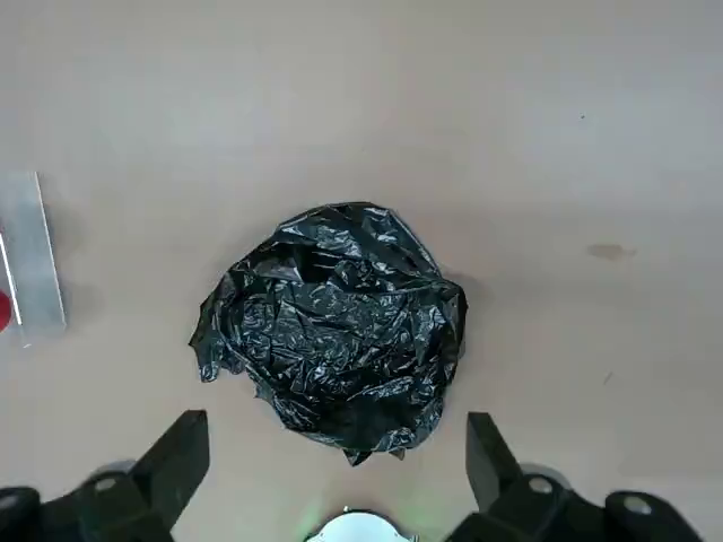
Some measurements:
So how far away from us is the spot at pixel (98,103) in this picture, in centimetres? Round it.
Answer: 58
need distance the bag at (332,322) to the spot at pixel (33,475)
Use centimetres. Round it.
Answer: 58
Which one is less deep in the scene, the spot at pixel (632,163) or the spot at pixel (58,483)?
Answer: spot at pixel (632,163)
Along the viewing direction, how far away is the bag at (332,322), in centimetres? Round it.
Answer: 64
